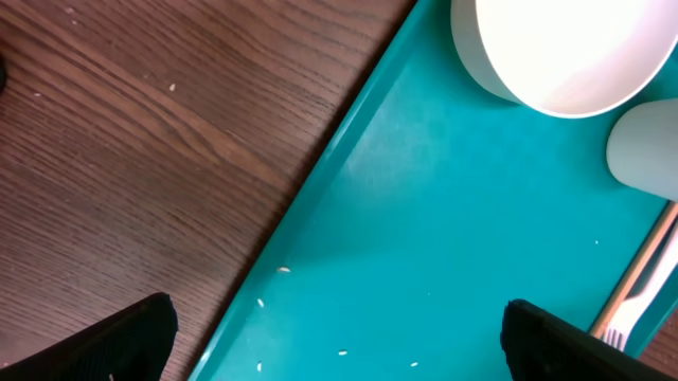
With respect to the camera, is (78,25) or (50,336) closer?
(78,25)

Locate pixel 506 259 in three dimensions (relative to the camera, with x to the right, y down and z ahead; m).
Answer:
(0.118, 0.048, 0.242)

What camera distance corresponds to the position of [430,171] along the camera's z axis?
21.6 cm

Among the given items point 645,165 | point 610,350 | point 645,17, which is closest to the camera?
point 610,350

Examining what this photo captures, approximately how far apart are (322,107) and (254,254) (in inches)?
3.80

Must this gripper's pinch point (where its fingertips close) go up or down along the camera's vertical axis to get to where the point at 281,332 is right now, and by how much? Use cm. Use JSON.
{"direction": "down", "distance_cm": 5.7}

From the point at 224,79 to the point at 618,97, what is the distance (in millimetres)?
206

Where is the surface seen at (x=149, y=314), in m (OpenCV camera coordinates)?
(-0.046, 0.030, 0.083)

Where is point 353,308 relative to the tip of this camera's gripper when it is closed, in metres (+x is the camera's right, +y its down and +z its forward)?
(0.010, 0.044, 0.131)

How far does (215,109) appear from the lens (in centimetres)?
18.6

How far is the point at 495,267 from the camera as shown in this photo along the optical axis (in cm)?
24.1

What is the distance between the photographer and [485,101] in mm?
213

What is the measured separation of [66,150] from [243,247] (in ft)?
0.34

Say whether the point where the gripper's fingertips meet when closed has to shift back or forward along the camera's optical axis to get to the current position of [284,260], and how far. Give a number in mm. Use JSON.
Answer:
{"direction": "forward", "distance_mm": 114}

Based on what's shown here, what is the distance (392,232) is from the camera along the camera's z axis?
0.22 metres

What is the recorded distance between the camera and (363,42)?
0.19m

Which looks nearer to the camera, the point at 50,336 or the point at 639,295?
the point at 50,336

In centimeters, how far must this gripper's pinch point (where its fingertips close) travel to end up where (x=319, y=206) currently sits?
11.5

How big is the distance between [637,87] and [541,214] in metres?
0.10

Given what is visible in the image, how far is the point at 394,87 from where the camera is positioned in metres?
0.20

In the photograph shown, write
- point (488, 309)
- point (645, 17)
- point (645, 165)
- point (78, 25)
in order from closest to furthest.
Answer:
1. point (78, 25)
2. point (645, 17)
3. point (645, 165)
4. point (488, 309)

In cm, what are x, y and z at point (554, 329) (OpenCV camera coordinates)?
(4.7, 3.0, 7.4)

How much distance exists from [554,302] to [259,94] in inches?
10.19

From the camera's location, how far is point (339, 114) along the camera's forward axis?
200 millimetres

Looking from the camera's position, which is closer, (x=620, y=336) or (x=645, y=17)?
(x=645, y=17)

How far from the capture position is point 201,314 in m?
0.21

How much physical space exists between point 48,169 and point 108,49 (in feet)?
0.23
